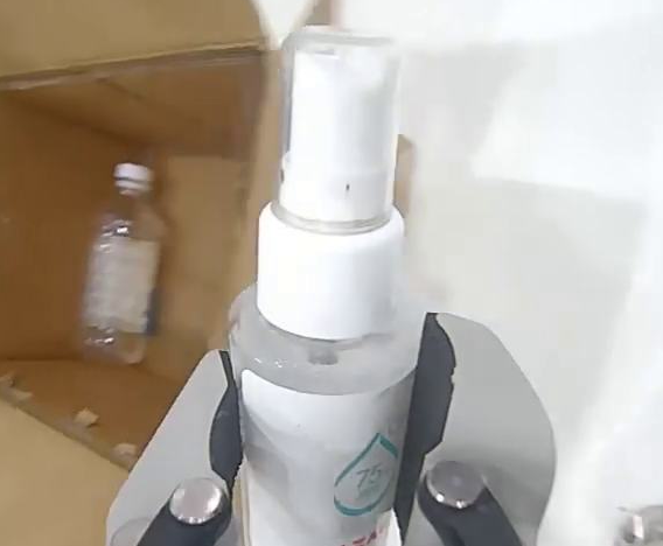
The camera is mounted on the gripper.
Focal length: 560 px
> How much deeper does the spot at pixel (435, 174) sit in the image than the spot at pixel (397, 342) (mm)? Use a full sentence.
The additional distance from the camera to the spot at pixel (435, 174), beyond the spot at pixel (397, 342), is 298 millimetres.
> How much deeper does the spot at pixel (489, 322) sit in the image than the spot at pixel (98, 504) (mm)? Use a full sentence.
The additional distance from the camera to the spot at pixel (489, 322), beyond the spot at pixel (98, 504), is 67 millimetres.
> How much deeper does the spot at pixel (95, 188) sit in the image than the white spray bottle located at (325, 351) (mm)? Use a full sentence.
The additional distance from the camera to the spot at pixel (95, 188), beyond the white spray bottle located at (325, 351), is 443 millimetres.
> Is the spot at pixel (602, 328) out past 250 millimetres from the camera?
yes
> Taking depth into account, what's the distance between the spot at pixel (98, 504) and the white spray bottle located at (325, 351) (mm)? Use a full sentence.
As the crow flies, the spot at pixel (98, 504) to the white spray bottle located at (325, 351) is 271 millimetres.
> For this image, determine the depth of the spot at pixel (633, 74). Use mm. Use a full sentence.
Seen from the camera, the spot at pixel (633, 74) lies at a depth of 337 millimetres.
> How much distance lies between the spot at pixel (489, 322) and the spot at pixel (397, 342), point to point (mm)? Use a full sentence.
The spot at pixel (489, 322) and the spot at pixel (397, 342) sit about 279 millimetres from each other.
